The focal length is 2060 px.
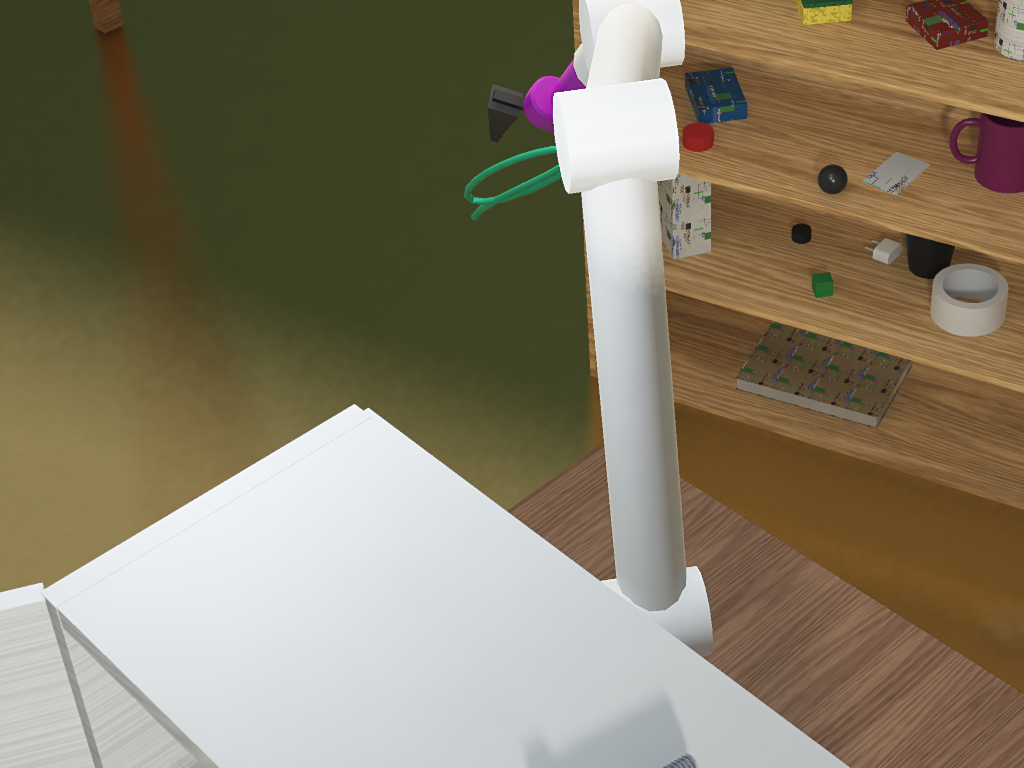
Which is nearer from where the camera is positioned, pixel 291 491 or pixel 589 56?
pixel 291 491

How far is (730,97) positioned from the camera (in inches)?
113.39

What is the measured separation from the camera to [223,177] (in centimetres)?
360.6

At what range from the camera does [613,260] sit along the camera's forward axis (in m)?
1.417

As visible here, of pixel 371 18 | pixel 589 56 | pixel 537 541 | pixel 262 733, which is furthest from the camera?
pixel 371 18

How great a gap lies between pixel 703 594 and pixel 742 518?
0.362 meters

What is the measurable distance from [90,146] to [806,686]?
2317mm

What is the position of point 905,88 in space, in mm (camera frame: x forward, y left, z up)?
(2540, -485, 364)

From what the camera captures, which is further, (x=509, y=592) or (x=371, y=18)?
(x=371, y=18)

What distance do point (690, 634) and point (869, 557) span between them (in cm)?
132.2

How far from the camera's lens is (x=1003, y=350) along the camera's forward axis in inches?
109.79

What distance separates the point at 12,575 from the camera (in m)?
2.885

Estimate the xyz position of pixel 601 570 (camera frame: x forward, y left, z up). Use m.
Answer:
(1.854, -0.081, -0.168)

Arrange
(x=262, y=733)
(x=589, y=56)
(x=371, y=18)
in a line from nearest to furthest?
(x=262, y=733) → (x=589, y=56) → (x=371, y=18)

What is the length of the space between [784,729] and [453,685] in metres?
0.147

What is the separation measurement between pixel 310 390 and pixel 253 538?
85.24 inches

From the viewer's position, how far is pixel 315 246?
3.434 m

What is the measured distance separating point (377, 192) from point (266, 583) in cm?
260.9

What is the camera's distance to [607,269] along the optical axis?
142.2cm

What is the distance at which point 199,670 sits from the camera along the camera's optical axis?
93.2 centimetres

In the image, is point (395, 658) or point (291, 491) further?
point (291, 491)

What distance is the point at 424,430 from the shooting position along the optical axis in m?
3.065

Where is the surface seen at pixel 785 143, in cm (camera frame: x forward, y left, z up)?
(283.0, -37.6, 33.0)
